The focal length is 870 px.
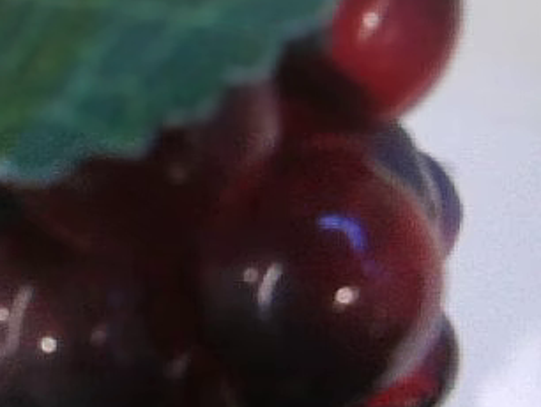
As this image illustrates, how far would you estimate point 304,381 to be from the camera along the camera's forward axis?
8.8cm

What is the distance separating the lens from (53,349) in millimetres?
78

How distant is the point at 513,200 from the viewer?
1.176 feet

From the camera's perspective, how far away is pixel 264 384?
8.9cm

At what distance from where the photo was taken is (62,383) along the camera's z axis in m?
0.078

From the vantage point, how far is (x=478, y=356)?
35.2cm

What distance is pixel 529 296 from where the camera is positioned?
35.3 centimetres

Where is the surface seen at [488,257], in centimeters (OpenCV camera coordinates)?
(8.5, 2.1, 35.6)

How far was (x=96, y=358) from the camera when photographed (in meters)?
0.078

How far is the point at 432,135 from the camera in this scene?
36.7 centimetres

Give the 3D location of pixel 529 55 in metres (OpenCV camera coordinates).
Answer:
(0.103, -0.060, 0.365)
